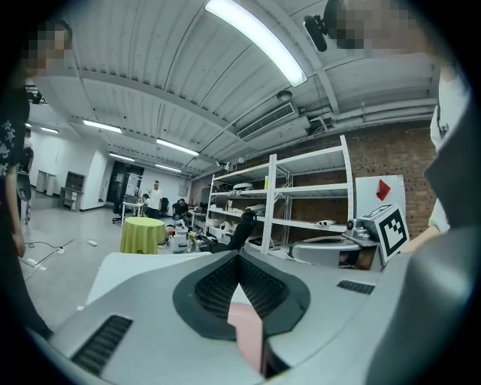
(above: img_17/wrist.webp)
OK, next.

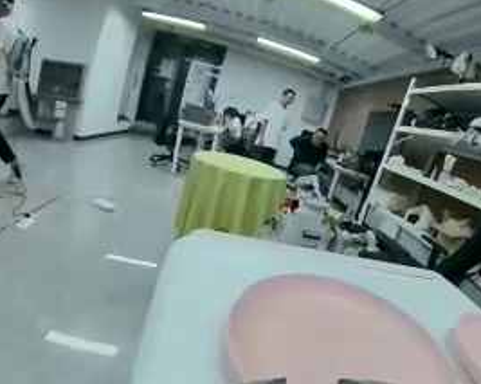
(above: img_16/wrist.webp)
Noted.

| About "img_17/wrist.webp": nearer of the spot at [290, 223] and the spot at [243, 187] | spot at [290, 223] |
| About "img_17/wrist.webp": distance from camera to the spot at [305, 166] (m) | 1.6 |
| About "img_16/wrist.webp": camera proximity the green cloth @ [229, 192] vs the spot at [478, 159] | green cloth @ [229, 192] |
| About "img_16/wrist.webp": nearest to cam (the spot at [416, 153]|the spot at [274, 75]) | spot at [416, 153] |
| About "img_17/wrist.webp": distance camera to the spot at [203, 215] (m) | 4.1 |
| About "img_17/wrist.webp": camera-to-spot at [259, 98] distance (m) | 1.6 |
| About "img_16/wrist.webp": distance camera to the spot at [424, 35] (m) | 3.0 |
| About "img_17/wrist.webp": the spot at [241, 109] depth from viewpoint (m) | 1.9 |
